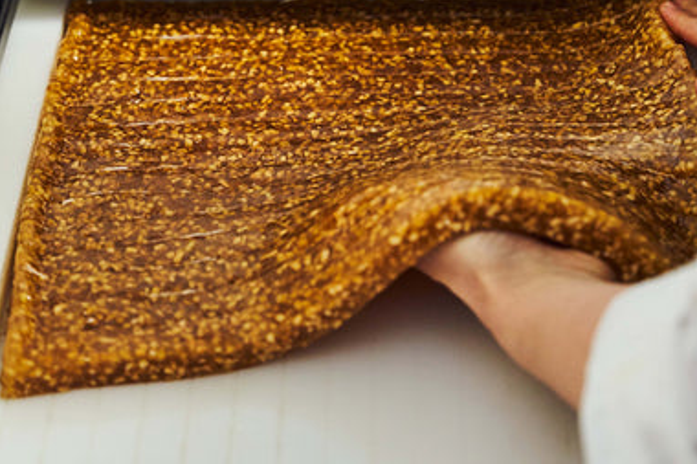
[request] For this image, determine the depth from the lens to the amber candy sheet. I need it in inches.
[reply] 36.3 in
